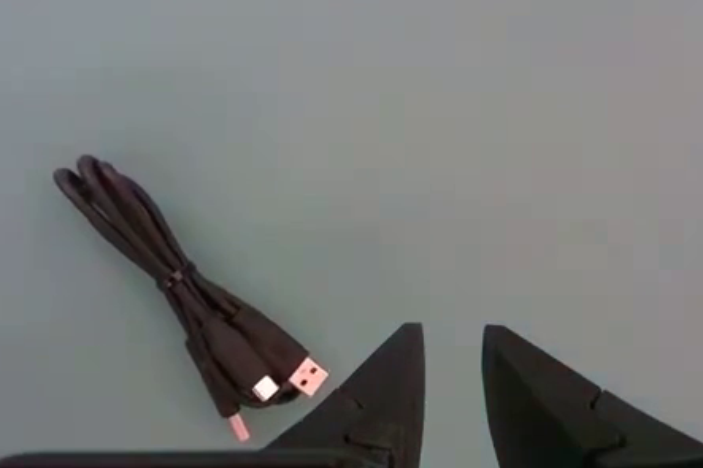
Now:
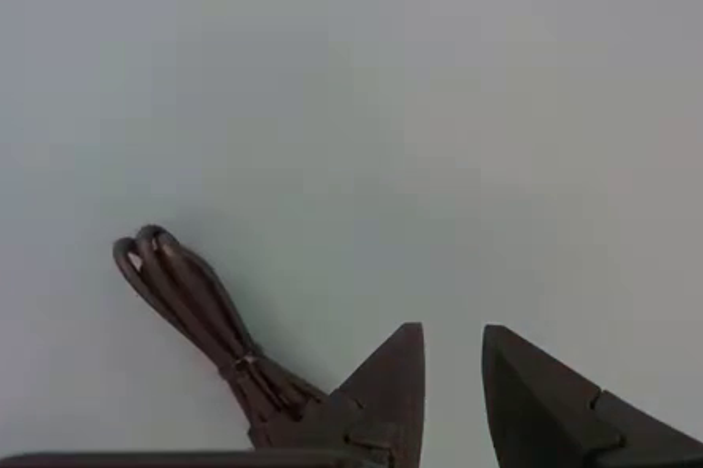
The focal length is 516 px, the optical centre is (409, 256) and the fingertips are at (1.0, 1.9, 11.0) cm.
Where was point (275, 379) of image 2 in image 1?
[210, 292]
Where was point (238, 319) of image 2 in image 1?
[173, 239]
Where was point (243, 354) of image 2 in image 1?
[178, 268]
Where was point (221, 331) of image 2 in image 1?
[158, 248]
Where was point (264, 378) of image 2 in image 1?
[198, 289]
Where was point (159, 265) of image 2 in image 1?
[102, 187]
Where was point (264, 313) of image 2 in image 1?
[197, 237]
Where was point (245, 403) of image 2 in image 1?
[180, 311]
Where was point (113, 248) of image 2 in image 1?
[53, 175]
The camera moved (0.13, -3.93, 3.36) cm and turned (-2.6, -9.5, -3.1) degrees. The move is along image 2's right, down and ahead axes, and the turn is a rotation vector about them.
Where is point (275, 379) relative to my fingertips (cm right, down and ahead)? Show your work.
Same point in image 1: (210, 292)
Lens distortion: small
Corrected for the turn = (210, 292) rotated by (2.6, 9.5, 3.1) degrees = (302, 259)
Disparity in y = 259 - 379 = -120 px
Pixels from centre = 259 - 256 = 3 px
Depth = (focal length * move down - pixels from centre * move ahead) / disparity = (516 * (-3.93) - 3 * 3.36) / (-120) = (-2027.88 - 10.08) / (-120) = -2037.96 / (-120) = 17.0 cm
Right of the camera = (x - centre x) * depth / focal length = (275 - 409) * 17.0 / 516 = -4.4 cm
Down from the camera = (y - centre y) * depth / focal length = (379 - 256) * 17.0 / 516 = 4.1 cm
From the fingertips = (right, down, depth) - fingertips = (-4.4, 4.1, 17.0) - (1.0, 1.9, 11.0) = (-5.4, 2.2, 6.0) cm
Between the fingers? no
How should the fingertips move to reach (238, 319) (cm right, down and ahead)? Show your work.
Same point in image 1: (173, 239)
Lens distortion: small
Corrected for the turn = (173, 239) rotated by (2.6, 9.5, 3.1) degrees = (271, 207)
Disparity in y = 207 - 319 = -112 px
Pixels from centre = 207 - 256 = -49 px
Depth = (focal length * move down - pixels from centre * move ahead) / disparity = (516 * (-3.93) - (-49) * 3.36) / (-112) = (-2027.88 - (-164.64)) / (-112) = -1863.24 / (-112) = 16.6 cm
Right of the camera = (x - centre x) * depth / focal length = (238 - 409) * 16.6 / 516 = -5.5 cm
Down from the camera = (y - centre y) * depth / focal length = (319 - 256) * 16.6 / 516 = 2.0 cm
From the fingertips = (right, down, depth) - fingertips = (-5.5, 2.0, 16.6) - (1.0, 1.9, 11.0) = (-6.5, 0.1, 5.6) cm
Between the fingers? no
